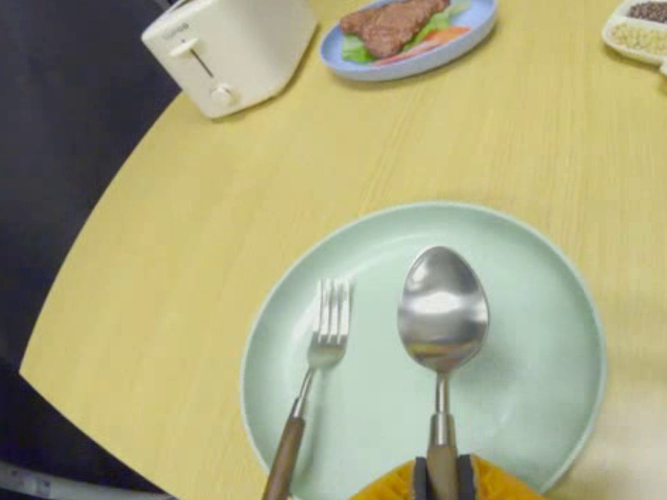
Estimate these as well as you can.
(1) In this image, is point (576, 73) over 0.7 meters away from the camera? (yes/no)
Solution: No.
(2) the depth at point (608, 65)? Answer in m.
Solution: Depth: 0.322 meters.
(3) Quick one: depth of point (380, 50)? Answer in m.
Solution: Estimated at 0.440 meters.
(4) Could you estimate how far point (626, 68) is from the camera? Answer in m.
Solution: Close to 0.310 meters.
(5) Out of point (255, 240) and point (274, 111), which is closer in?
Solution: It's point (255, 240).
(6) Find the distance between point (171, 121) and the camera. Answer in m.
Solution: It's about 0.651 meters away.
